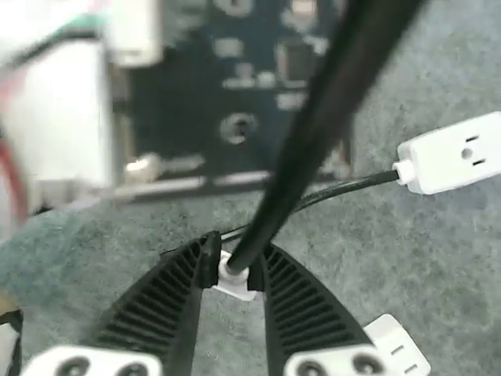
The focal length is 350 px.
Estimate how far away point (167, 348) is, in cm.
8.0
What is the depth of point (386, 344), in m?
0.177
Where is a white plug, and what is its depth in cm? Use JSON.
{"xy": [448, 158], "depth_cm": 17.3}
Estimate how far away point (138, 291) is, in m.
0.094
